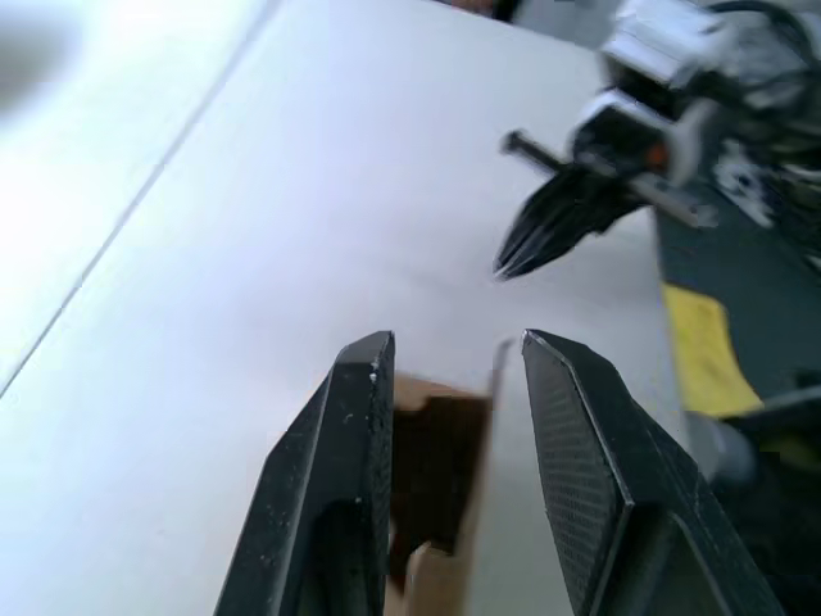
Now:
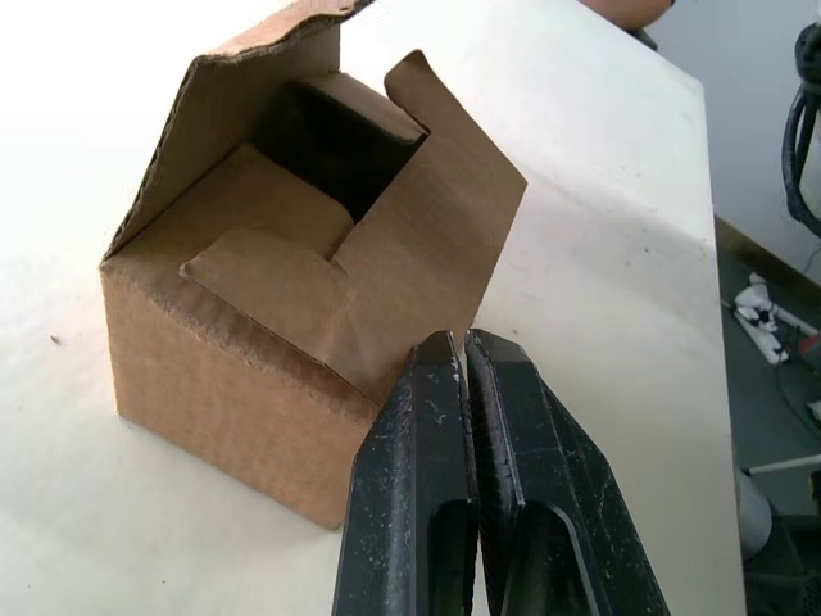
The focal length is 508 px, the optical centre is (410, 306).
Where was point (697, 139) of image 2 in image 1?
hidden
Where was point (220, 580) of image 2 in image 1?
out of view
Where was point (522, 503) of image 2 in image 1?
on the gripper
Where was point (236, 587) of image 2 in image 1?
out of view
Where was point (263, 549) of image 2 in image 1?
out of view
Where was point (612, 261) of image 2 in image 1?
hidden
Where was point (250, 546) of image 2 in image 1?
out of view
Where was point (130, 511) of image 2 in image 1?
out of view
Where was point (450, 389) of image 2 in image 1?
on the gripper
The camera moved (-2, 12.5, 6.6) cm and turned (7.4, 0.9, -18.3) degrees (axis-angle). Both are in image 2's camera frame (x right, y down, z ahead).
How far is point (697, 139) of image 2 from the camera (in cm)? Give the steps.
In image 1: hidden, so can't triangulate
Depth by eye ~ 39.5 cm
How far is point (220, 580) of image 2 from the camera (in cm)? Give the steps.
In image 1: out of view, so can't triangulate
Depth by eye ~ 11.4 cm
